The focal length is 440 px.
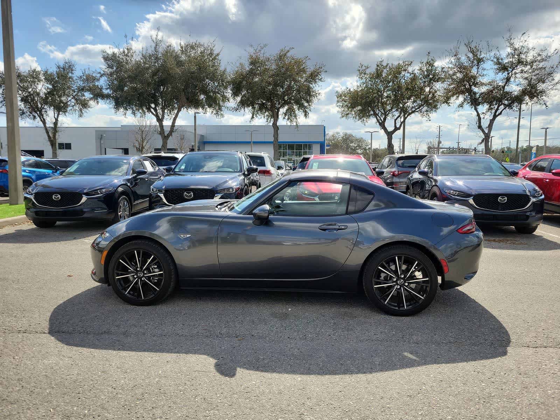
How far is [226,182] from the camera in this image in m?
9.06

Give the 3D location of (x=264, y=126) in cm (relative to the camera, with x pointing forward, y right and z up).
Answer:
(6662, -231, 1264)

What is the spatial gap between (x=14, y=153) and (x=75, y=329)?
11.3m

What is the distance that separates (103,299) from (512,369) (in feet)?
12.8

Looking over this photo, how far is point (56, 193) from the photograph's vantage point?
8836mm

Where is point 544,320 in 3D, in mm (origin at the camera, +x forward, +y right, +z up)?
(4160, 2514, -1045)

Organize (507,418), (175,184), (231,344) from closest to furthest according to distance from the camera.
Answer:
1. (507,418)
2. (231,344)
3. (175,184)

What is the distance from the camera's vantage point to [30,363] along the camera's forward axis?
321cm

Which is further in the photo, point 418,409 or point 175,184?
point 175,184

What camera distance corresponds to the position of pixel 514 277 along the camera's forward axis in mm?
5676

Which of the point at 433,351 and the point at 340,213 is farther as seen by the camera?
the point at 340,213

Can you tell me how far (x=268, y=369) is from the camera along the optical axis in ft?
10.3

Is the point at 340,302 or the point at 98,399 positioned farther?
the point at 340,302

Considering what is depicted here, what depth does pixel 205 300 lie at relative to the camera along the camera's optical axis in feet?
15.4

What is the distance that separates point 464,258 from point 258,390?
2475mm

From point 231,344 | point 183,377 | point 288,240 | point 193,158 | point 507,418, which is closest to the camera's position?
point 507,418

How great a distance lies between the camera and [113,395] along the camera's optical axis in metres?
2.79

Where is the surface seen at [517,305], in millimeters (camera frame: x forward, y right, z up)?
(4590, 2487, -999)

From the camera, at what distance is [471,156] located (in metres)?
10.4

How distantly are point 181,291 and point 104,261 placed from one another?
36.5 inches

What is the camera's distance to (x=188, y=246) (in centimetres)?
437

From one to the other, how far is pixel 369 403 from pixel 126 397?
152cm

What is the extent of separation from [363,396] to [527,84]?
3075 cm
